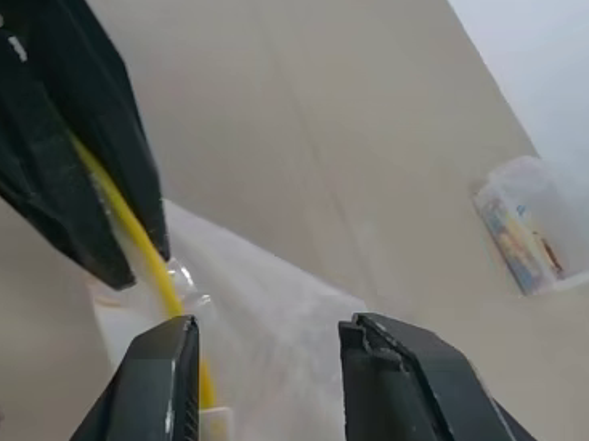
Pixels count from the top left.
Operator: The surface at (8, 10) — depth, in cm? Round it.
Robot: ~13 cm
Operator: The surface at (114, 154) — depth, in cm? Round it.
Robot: ~12 cm
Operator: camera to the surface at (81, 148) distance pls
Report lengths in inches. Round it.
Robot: ~5 in
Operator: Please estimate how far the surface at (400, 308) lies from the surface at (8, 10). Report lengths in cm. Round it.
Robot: ~27 cm
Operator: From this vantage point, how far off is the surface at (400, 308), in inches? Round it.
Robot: ~14 in
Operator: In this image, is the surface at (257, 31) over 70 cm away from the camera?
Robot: no
